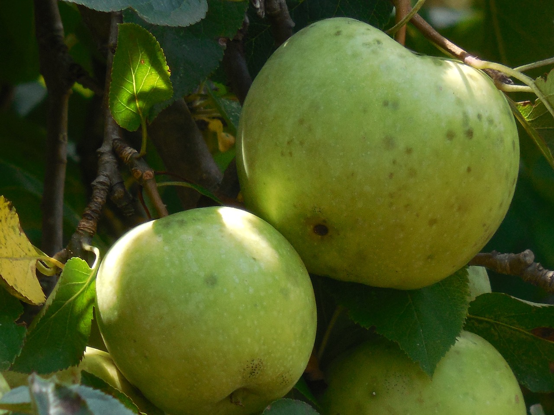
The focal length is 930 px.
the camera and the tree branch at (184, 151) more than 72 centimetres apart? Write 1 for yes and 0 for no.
0
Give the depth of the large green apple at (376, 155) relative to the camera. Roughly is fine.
~26 centimetres
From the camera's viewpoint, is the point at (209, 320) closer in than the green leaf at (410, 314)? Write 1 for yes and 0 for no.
1
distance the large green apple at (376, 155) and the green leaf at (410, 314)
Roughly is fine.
~7 centimetres
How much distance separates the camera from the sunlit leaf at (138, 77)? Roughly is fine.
~29 centimetres
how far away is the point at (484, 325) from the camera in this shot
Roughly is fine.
~34 centimetres
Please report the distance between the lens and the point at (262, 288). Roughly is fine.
~26 centimetres
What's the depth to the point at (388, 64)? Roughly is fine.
~27 centimetres
